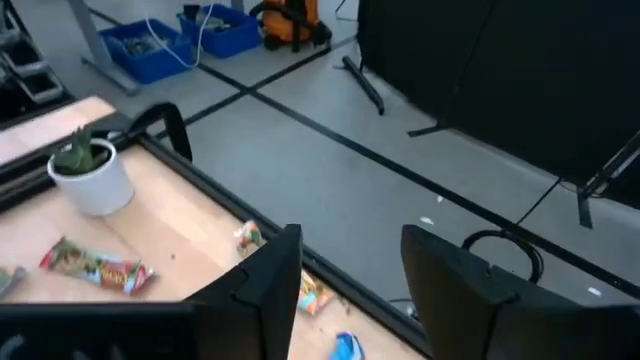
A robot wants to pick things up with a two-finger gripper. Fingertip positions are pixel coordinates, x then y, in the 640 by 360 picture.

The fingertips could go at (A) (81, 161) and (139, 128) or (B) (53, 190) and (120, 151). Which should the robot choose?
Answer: B

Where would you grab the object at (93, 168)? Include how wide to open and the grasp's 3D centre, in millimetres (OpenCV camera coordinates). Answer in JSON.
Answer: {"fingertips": [[48, 184], [124, 153]], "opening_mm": 90, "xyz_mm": [-301, -17, 415]}

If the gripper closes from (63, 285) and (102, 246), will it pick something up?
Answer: Yes

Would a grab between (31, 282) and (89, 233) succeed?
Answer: No

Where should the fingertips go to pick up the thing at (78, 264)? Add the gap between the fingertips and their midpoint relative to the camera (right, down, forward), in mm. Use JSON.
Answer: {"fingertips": [[78, 288], [110, 251]], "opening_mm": 50, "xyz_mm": [-263, 102, 373]}

